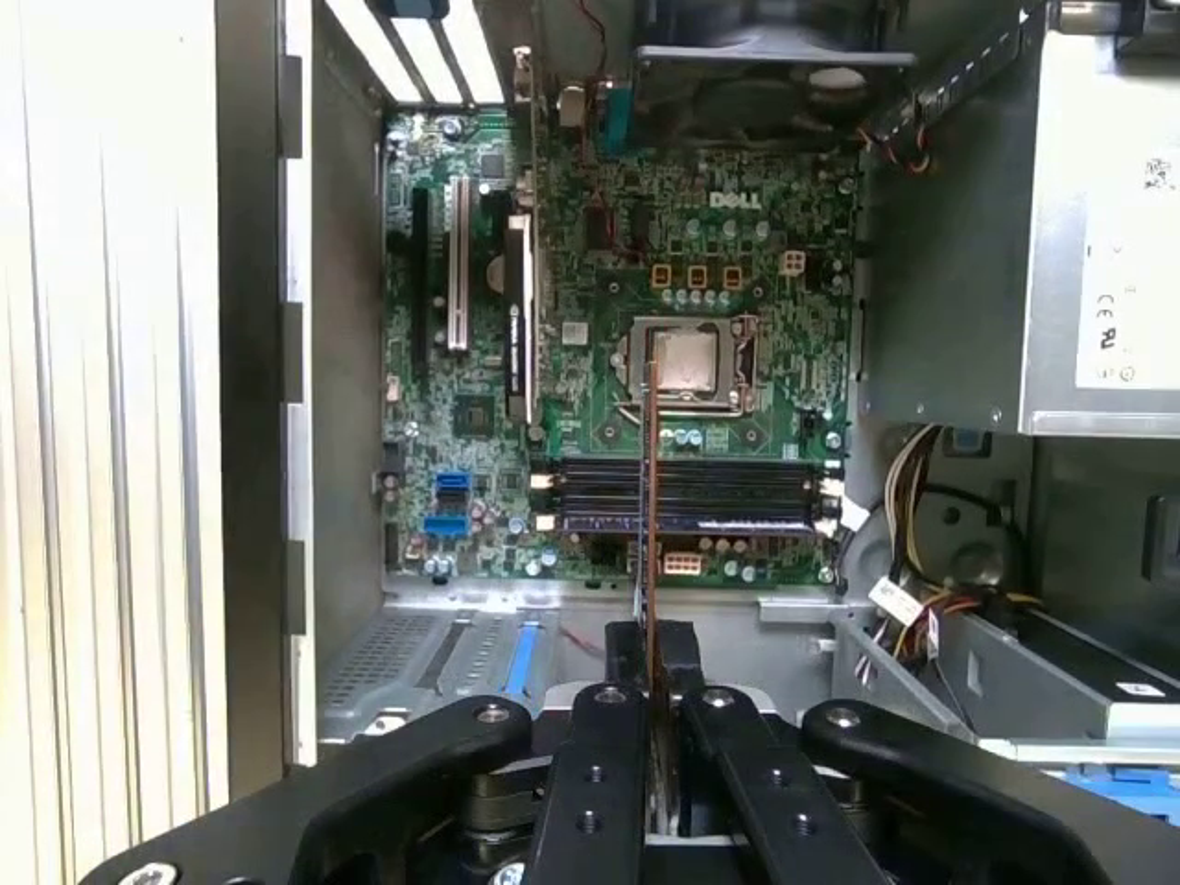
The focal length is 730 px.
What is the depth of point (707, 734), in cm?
10.7
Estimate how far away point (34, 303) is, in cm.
39.4
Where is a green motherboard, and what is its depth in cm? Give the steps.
Pixel: (710, 257)
Edges: (386, 342), (847, 361)
Size in the image = sqrt((847 - 386)^2 + (361 - 342)^2) = 461 px
True size: about 24.2 cm
Depth = focal length * true size / size in the image = 730 * 24.2 / 461 = 38.3 cm
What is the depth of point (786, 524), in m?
0.371
